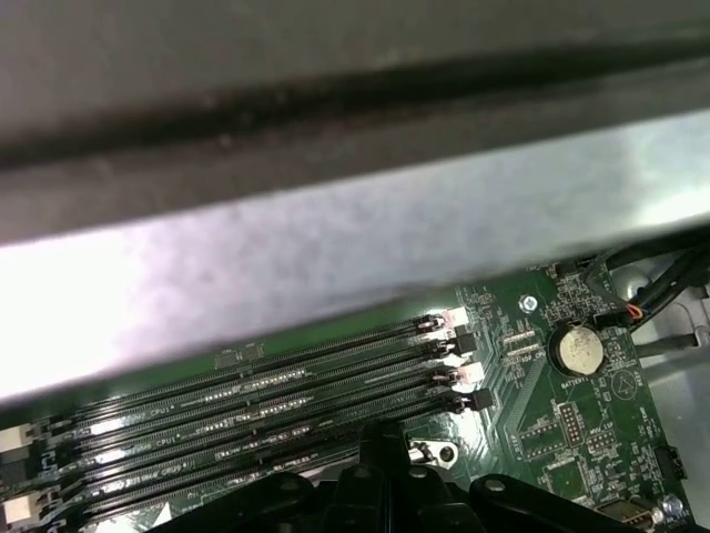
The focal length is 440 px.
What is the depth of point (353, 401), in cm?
16.5
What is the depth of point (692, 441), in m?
0.202
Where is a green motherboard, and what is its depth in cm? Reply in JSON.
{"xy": [580, 435], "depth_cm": 18.0}
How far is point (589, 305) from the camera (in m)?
0.191
